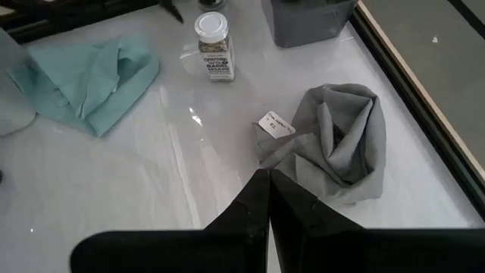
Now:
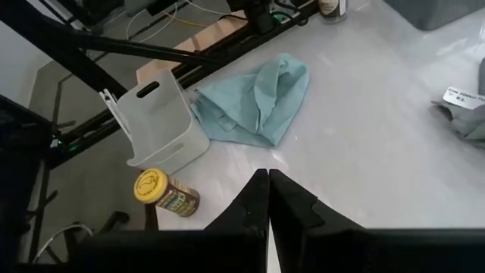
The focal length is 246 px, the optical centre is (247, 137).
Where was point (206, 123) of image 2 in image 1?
[37, 94]
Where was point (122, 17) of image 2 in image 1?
out of view
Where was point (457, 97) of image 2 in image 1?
[271, 123]
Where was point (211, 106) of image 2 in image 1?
[43, 74]
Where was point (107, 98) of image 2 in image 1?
out of view
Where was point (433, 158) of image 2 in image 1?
[233, 177]
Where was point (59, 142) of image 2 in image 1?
out of view
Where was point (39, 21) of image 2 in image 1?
out of view
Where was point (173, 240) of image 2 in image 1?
on the gripper
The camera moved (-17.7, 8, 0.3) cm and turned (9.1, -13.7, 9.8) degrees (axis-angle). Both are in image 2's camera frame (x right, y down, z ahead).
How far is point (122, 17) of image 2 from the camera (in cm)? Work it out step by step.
Match in image 1: out of view, so can't triangulate
Depth by eye: about 317.0 cm
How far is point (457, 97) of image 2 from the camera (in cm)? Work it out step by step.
Match in image 1: (271, 123)
Lens distortion: small
Without the rotation = (271, 123) rotated by (-9.1, 13.7, -9.8) degrees = (333, 153)
Parallax in x = 333 - 457 = -124 px
Pixels from centre = 333 - 247 = 86 px
Depth = (focal length * move right - pixels from centre * move ahead) / parallax = (246 * (-17.7) - 86 * 0.3) / (-124) = (-4354.2 - 25.8) / (-124) = -4380 / (-124) = 35.3 cm
